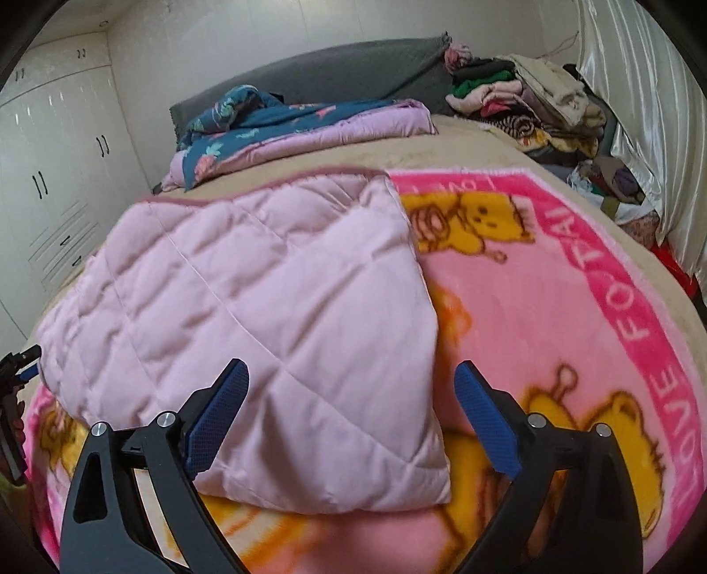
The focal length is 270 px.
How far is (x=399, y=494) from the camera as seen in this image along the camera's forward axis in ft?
0.330

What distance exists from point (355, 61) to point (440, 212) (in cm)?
168.6

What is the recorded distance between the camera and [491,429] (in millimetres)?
74

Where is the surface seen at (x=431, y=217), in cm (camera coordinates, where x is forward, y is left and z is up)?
(37.6, -11.6, 10.7)

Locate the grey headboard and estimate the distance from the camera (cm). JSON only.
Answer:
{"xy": [345, 66], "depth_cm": 133.9}

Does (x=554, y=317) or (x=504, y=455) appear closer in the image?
(x=504, y=455)

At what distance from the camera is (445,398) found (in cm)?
17.6

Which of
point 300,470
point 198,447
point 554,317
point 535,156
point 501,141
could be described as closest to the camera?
point 198,447

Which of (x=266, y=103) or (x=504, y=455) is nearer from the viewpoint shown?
(x=504, y=455)

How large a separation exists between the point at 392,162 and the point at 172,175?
131.3 cm

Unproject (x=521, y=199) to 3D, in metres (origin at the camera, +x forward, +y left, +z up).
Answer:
(0.341, -0.259, 0.140)

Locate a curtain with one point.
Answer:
(640, 110)

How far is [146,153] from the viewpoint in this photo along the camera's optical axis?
6.002ft

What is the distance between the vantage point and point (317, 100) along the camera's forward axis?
1.466 meters

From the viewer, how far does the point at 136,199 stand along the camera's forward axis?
6.334ft

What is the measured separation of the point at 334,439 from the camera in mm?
114

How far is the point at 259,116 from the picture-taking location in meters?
1.134

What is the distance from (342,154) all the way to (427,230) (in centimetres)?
65.4

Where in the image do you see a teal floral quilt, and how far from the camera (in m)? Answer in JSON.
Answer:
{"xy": [283, 118], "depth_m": 1.097}

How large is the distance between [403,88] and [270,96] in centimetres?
84.6
